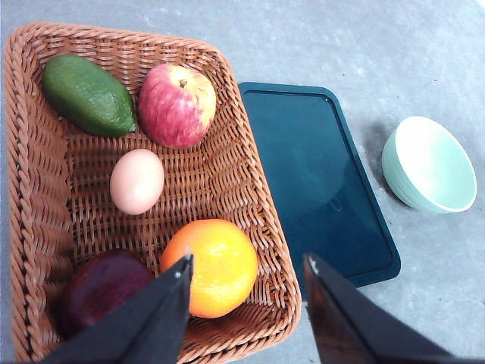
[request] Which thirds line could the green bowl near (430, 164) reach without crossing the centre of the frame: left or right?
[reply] right
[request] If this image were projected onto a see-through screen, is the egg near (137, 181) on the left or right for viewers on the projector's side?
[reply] left
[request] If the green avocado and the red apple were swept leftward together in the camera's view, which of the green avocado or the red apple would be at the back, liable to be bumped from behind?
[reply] the red apple
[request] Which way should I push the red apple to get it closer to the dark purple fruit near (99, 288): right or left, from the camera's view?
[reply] left
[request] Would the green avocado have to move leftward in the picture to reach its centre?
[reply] no
